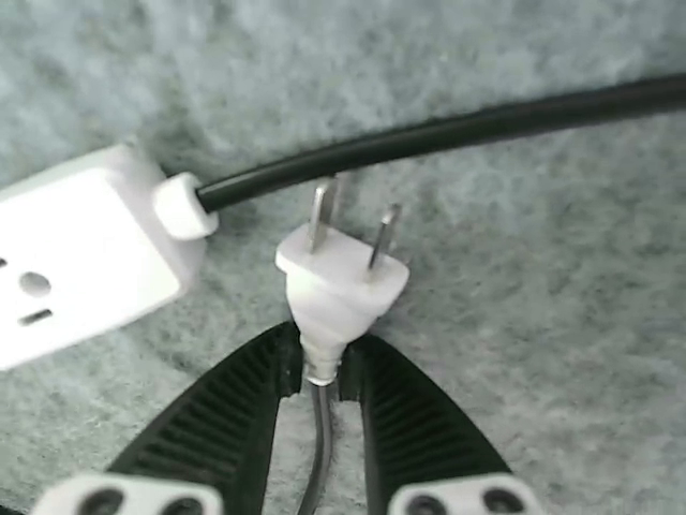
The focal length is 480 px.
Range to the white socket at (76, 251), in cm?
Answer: The estimated depth of the white socket at (76, 251) from the camera is 8.7 centimeters.
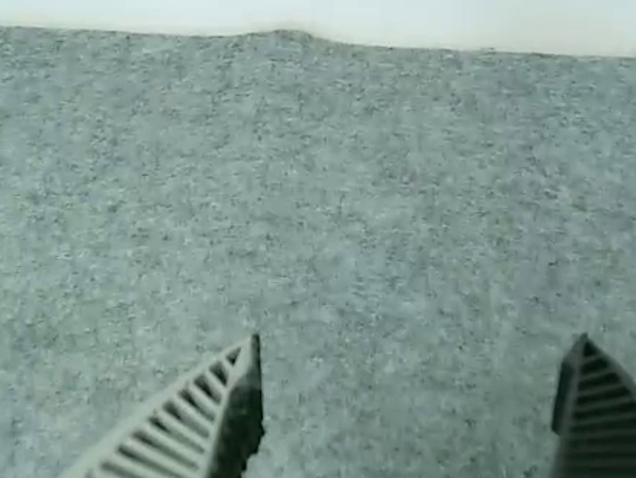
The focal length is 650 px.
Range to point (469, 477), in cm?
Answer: The estimated depth of point (469, 477) from the camera is 20.6 centimeters.
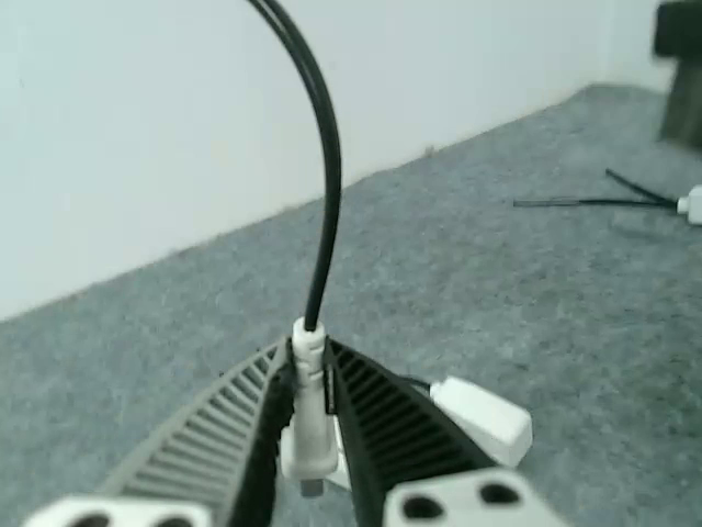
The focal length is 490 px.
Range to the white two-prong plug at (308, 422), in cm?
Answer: The estimated depth of the white two-prong plug at (308, 422) from the camera is 12.8 centimeters.
